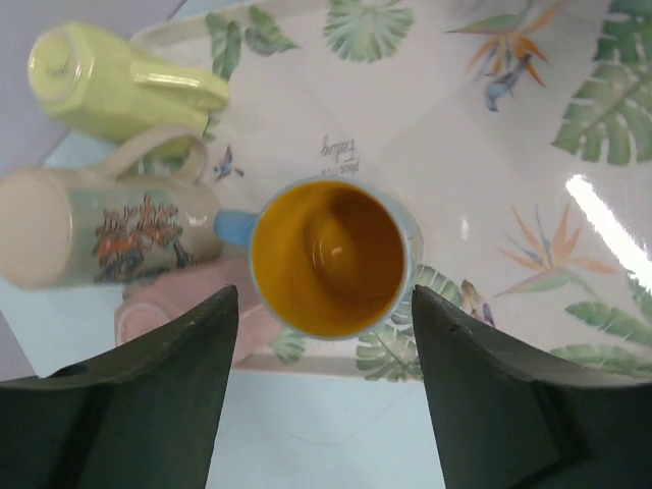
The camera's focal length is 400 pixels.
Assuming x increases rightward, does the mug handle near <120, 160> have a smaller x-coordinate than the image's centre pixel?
yes
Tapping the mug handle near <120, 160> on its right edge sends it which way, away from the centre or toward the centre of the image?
away from the centre
